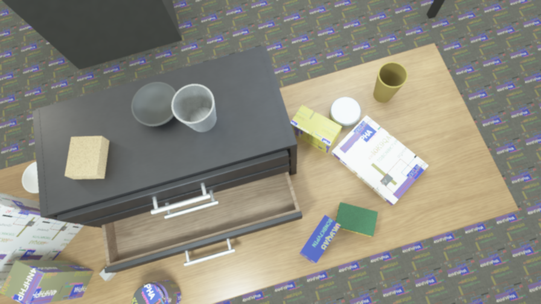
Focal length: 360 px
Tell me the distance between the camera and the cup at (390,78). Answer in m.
approx. 0.979 metres
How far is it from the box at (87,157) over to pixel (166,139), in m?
approx. 0.157 metres
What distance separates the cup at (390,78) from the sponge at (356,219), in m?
approx. 0.396 metres
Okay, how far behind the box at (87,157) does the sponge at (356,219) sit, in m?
approx. 0.187 metres
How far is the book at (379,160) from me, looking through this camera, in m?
approx. 0.942 metres
